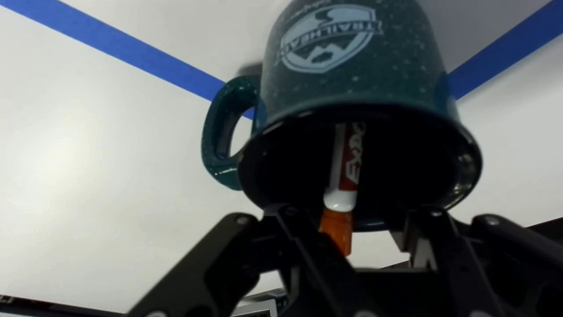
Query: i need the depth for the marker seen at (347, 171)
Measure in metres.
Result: ~0.158 metres
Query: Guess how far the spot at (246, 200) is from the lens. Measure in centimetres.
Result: ~38.0 centimetres
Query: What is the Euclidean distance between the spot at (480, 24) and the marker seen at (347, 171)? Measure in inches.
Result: ~4.5 inches
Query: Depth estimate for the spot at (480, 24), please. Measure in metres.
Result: ~0.179 metres
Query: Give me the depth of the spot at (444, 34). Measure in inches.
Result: ~7.3 inches
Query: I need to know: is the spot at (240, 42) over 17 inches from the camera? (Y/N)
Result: N
